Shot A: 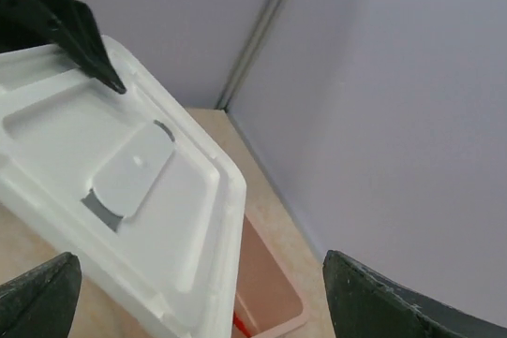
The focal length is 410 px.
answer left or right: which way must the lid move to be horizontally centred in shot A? right
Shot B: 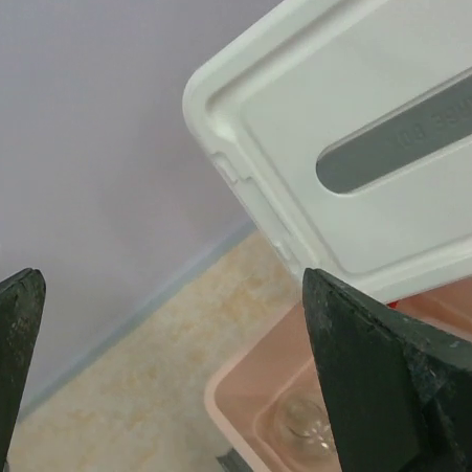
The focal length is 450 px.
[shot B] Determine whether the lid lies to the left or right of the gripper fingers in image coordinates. right
